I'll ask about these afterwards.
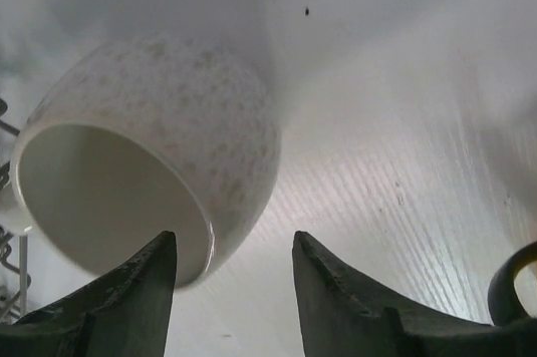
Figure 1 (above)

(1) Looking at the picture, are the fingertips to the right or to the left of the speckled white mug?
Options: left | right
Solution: right
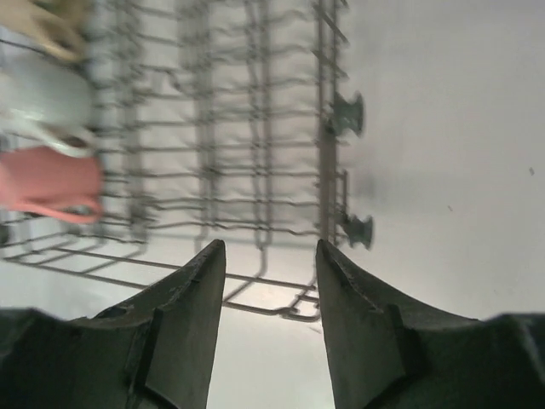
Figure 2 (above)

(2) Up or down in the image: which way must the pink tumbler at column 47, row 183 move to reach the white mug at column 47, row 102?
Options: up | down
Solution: up
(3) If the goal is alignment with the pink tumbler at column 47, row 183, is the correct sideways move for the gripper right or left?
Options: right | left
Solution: left
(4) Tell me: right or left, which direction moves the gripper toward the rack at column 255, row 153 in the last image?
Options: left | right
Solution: left
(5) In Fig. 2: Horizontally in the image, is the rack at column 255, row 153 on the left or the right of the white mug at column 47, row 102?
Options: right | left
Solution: right
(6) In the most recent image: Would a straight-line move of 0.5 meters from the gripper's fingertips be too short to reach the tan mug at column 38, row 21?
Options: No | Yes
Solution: No
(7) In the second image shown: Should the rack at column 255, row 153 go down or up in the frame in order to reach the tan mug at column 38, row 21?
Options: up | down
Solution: up
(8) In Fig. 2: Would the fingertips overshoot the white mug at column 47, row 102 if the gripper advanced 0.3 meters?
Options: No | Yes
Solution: Yes
